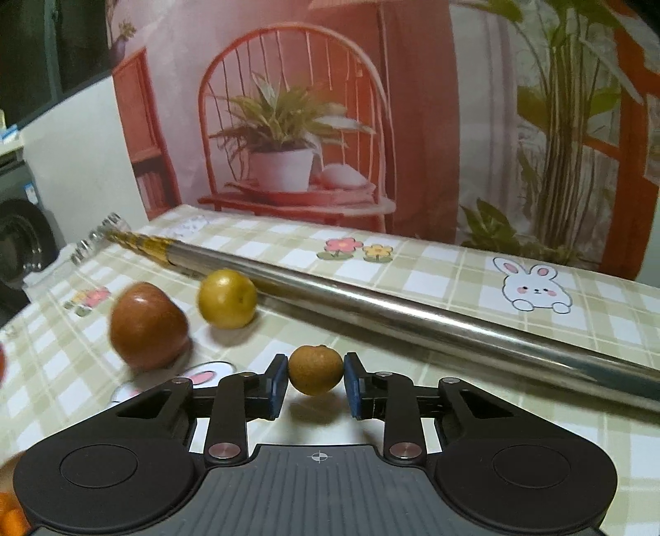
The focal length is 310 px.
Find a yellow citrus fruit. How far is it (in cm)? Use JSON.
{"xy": [227, 295], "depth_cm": 21.4}
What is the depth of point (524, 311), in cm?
20.7
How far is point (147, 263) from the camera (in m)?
0.358
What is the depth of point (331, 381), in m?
0.131
